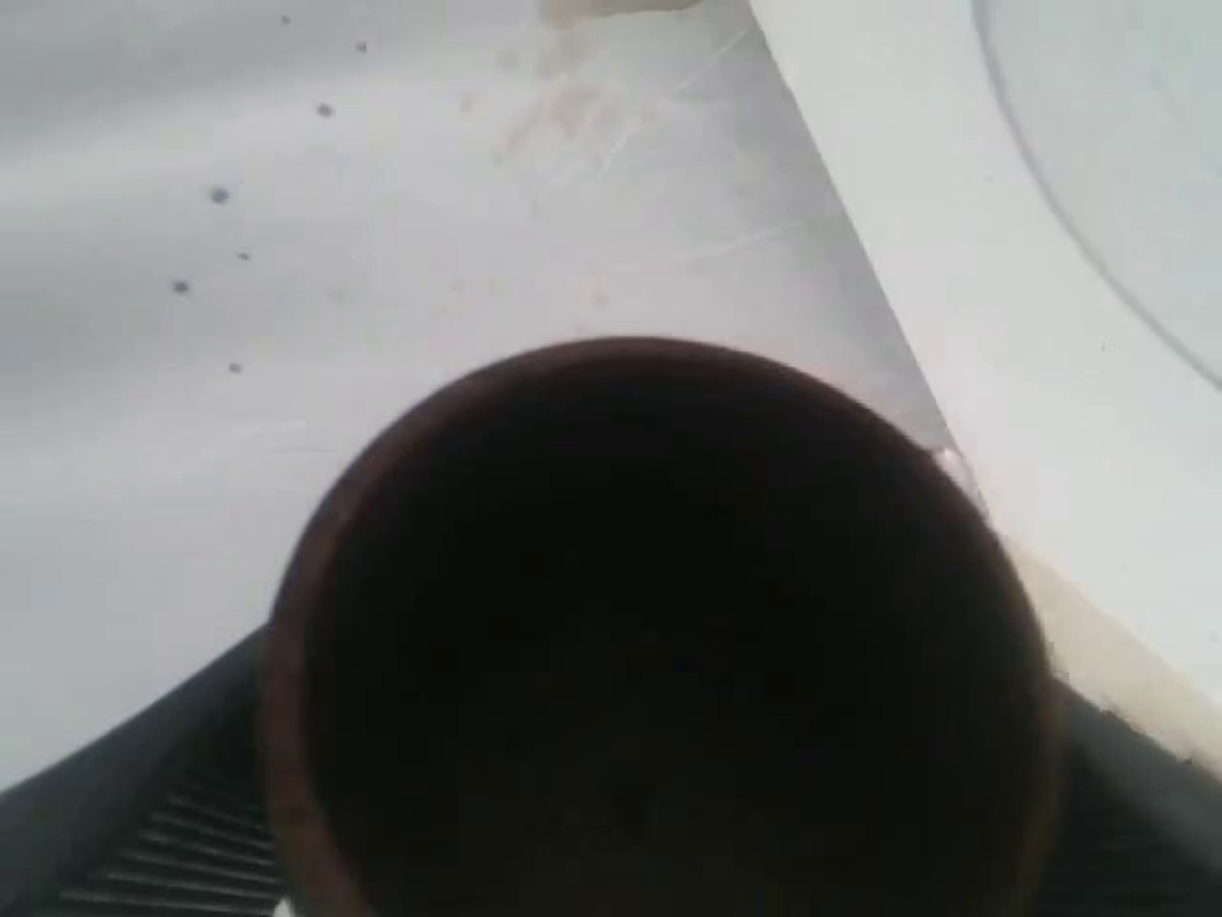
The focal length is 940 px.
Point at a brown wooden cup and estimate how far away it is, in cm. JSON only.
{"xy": [659, 650], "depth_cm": 13.2}
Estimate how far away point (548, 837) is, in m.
0.123
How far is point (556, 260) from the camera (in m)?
0.628
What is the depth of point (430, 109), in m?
0.587
